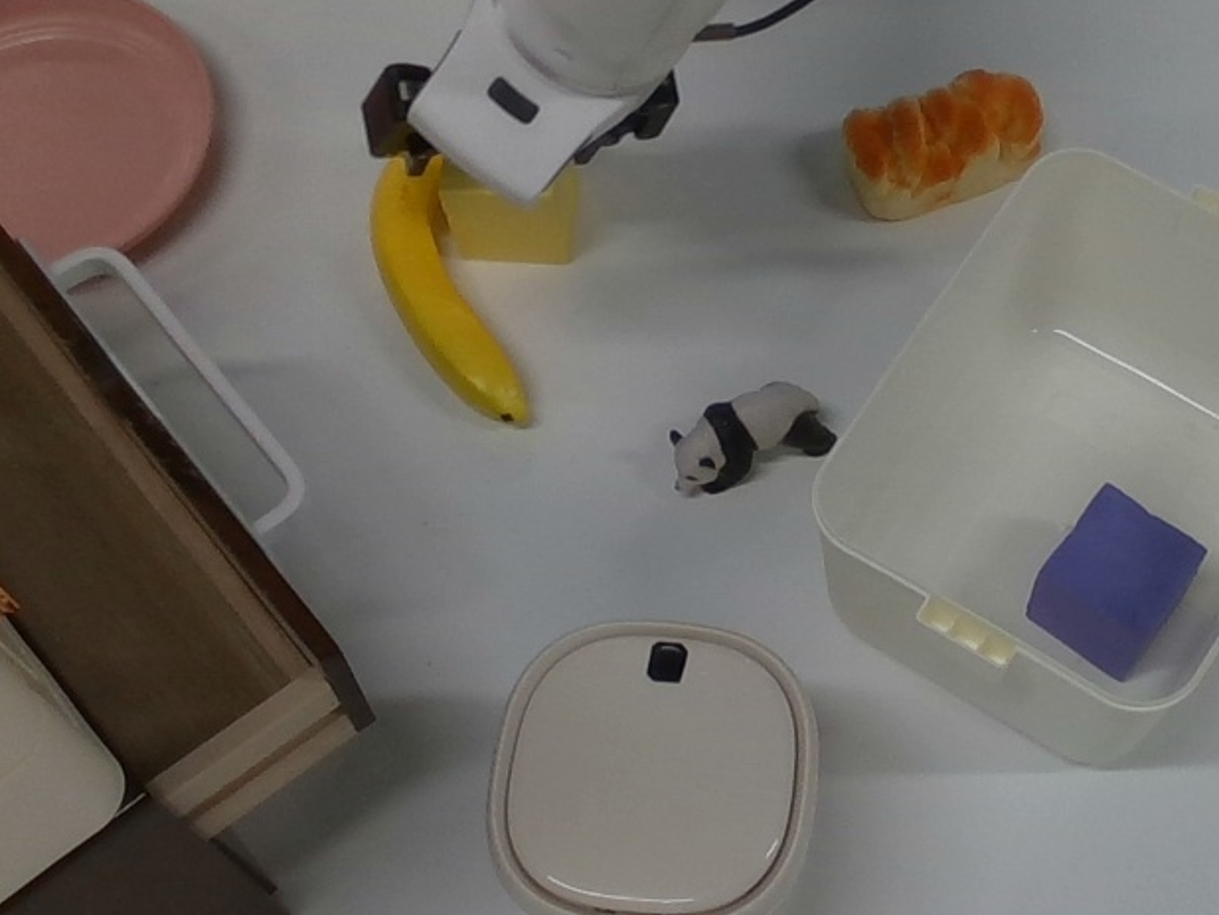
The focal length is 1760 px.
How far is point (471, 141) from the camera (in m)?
0.735
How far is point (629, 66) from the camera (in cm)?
72.4
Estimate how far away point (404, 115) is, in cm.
82.3
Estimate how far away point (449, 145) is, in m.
0.738
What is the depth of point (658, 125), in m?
0.911
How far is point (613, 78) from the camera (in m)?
0.730
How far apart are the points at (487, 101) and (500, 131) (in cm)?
1.3
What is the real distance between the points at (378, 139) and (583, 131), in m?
0.161
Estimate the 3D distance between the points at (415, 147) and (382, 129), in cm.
2.7
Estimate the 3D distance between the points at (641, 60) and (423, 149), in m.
0.200
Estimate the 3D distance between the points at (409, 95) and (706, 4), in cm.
21.3
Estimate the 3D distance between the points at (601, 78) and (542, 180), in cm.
5.1
